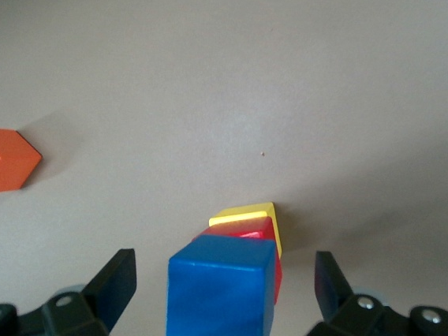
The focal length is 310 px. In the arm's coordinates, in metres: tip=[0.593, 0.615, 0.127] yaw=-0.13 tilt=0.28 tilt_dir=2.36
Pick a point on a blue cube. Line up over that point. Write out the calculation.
Blue cube: at (222, 289)
Where the gripper would land: (228, 259)
Error right in the image ≈ 0.002 m
Error up in the image ≈ -0.010 m
Image right, in the arm's axes = (cos(yaw), sin(yaw)) = (cos(-0.13), sin(-0.13)) = (0.992, -0.130)
Image up, in the arm's axes = (-sin(yaw), cos(yaw)) = (0.130, 0.992)
Move = error right × image right + error up × image up = 0.002 × (0.992, -0.130) + (-0.010) × (0.130, 0.992) = (0.001, -0.010) m
Target = tip + move = (0.593, 0.615) + (0.001, -0.010) = (0.594, 0.605) m
Distance to move = √(0.001² + (-0.010)²) = 0.010 m
Lined up already (within 0.02 m)? 0.010 < 0.02, so yes
